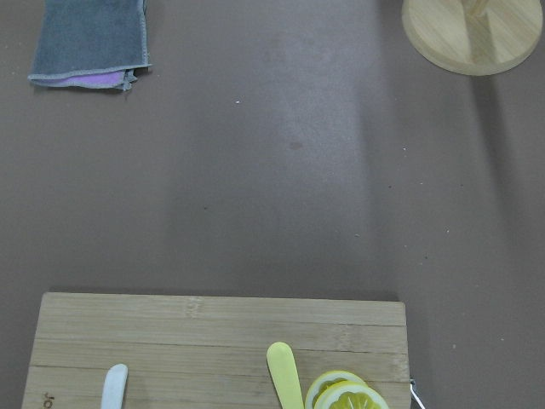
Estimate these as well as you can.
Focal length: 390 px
<question>Depth-wise, which is further back, the spot at x=226, y=60 or the spot at x=489, y=202?</question>
<answer>The spot at x=226, y=60</answer>
<question>How far back from the lens is the spot at x=57, y=208?</question>
<answer>Approx. 0.403 metres</answer>
<question>Depth to the spot at x=382, y=322, please.</question>
<answer>Approx. 0.337 metres</answer>
<question>Tell me which of the spot at x=354, y=226 and the spot at x=111, y=22 sits nearer to the lens.</question>
<answer>The spot at x=354, y=226</answer>
<question>depth of the spot at x=474, y=85</question>
<answer>Approx. 0.415 metres</answer>
